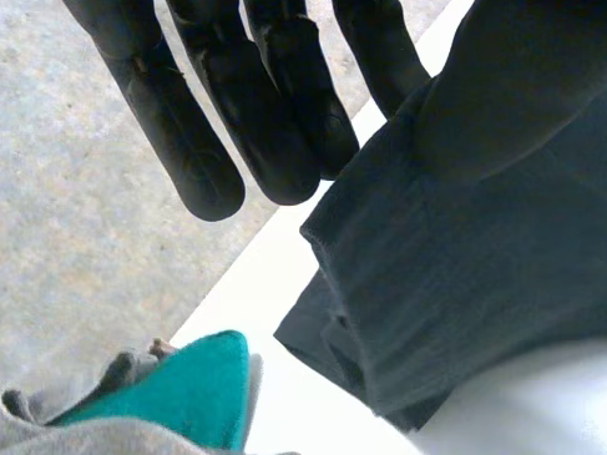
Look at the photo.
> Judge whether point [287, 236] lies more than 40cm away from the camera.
Yes
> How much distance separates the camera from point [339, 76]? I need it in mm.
805mm
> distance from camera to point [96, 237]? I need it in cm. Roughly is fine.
70cm
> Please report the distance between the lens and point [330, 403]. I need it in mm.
396mm
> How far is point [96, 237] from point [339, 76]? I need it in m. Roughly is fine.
0.45m
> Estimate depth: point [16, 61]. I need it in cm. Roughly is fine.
63cm
